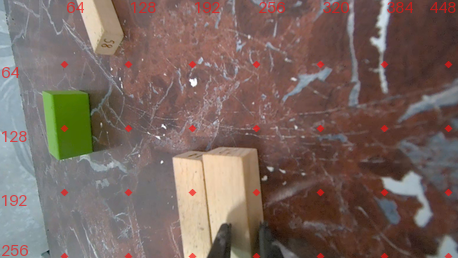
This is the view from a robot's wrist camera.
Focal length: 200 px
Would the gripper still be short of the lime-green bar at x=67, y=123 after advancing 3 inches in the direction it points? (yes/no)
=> Yes
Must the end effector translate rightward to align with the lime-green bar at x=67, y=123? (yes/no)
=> No
